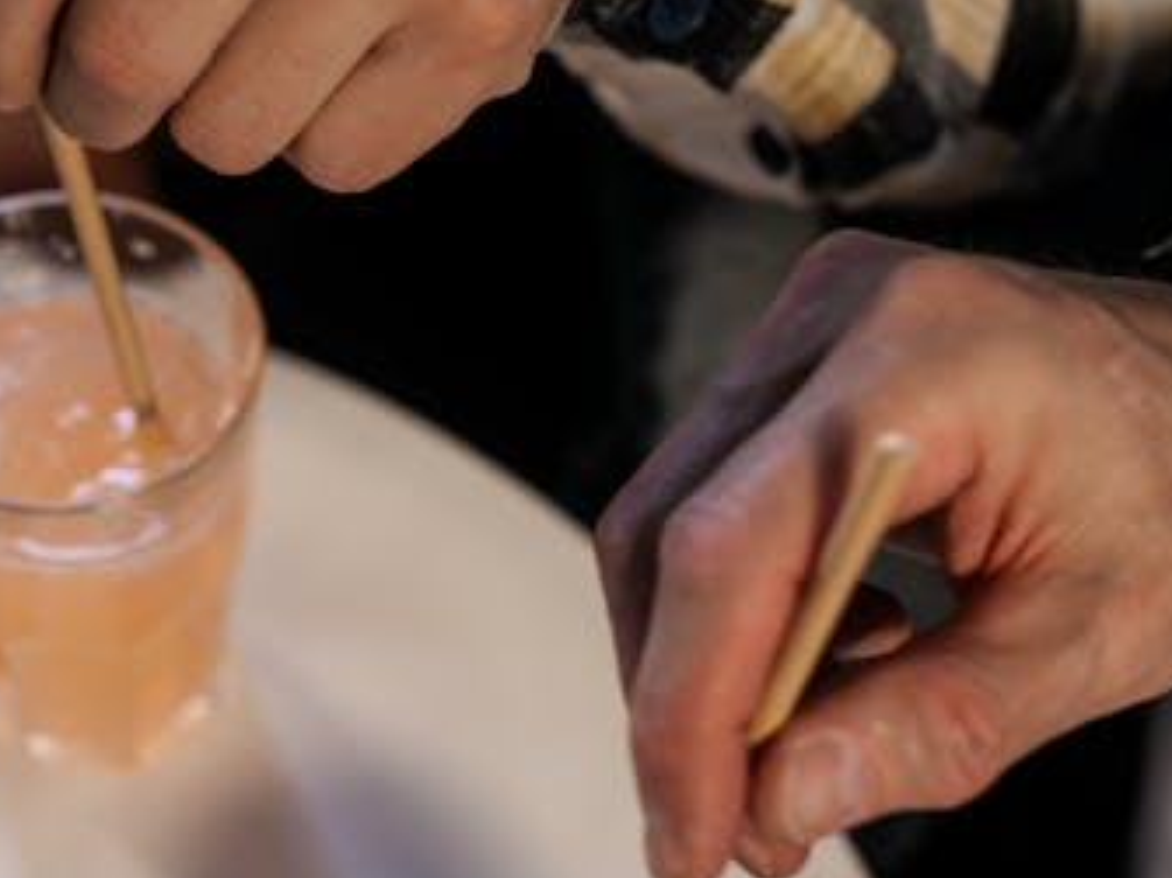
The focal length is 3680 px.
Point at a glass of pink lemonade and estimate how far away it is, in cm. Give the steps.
Position in the image: (68, 463)
Endpoints: (26, 197), (124, 757)
Apparent span = √((124 - 26)² + (757 - 197)²) = 569 px
Actual span ≈ 11.0 cm
Distance from the camera = focal length × actual span / apparent span = 3680 × 11.0 / 569 = 71.1 cm
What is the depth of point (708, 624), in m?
0.554
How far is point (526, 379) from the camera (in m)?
1.046
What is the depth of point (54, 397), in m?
0.713
